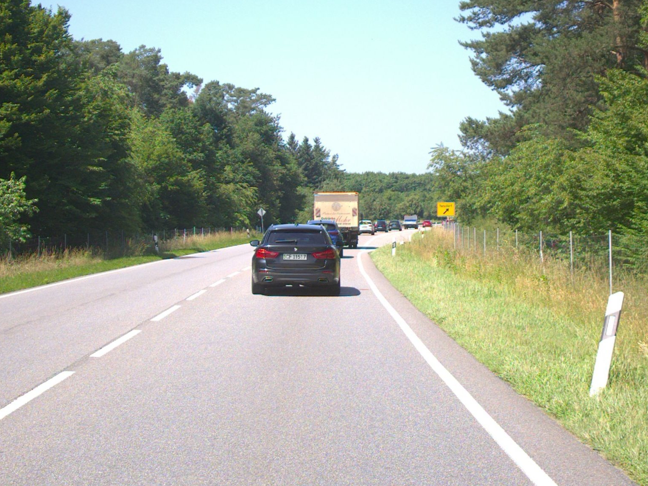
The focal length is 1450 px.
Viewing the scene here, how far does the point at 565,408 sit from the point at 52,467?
437cm

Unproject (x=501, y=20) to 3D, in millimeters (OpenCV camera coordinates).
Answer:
(8951, -11084, 73125)

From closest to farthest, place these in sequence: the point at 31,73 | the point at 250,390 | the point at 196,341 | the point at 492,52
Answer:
the point at 250,390 < the point at 196,341 < the point at 31,73 < the point at 492,52

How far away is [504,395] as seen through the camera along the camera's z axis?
12798 mm

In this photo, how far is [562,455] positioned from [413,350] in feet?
25.2

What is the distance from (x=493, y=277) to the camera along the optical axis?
34.3 meters

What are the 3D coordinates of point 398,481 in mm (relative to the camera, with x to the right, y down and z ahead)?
(441, 1407, 8615)

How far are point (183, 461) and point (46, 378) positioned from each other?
5.02 metres

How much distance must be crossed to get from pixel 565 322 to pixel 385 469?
39.6 ft

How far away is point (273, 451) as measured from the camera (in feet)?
31.6

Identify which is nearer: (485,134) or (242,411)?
(242,411)

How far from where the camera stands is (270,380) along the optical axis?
13977 millimetres

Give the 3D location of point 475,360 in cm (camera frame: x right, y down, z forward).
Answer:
(167, 129, 1604)

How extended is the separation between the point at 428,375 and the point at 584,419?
3797 millimetres

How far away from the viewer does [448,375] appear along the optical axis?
47.3 ft

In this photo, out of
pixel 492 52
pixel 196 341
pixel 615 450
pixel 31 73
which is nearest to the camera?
pixel 615 450

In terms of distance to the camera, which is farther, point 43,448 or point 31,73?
point 31,73

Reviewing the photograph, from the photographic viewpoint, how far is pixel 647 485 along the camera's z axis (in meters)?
8.45

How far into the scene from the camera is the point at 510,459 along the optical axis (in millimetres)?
9385

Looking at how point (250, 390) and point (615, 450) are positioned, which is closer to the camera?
point (615, 450)

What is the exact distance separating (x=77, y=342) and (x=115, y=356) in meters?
1.82

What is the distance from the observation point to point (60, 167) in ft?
194

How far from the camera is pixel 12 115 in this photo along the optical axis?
184ft
